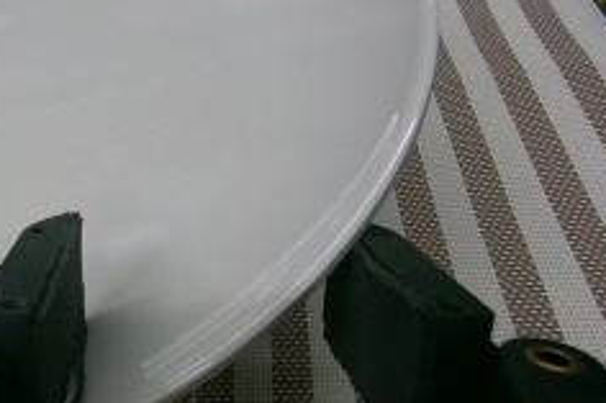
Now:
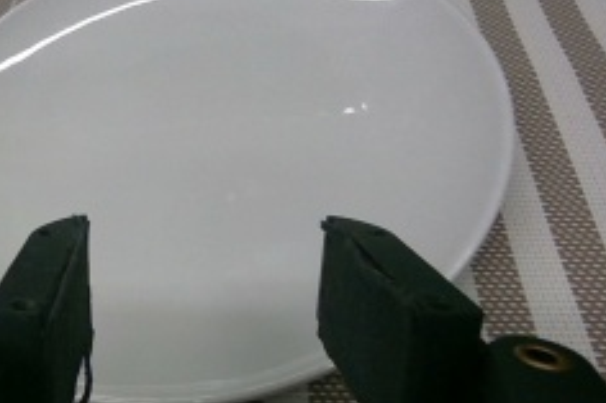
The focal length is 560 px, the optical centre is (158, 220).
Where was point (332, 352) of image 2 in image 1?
on the gripper
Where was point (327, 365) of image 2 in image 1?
hidden
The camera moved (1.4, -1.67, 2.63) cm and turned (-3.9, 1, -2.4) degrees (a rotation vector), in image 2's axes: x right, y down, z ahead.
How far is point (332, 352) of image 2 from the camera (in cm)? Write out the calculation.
Same point in image 1: it moves with the camera, so can't triangulate
Depth: about 9.3 cm
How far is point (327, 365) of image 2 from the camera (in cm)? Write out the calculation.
Same point in image 1: hidden, so can't triangulate
Depth: about 12.8 cm
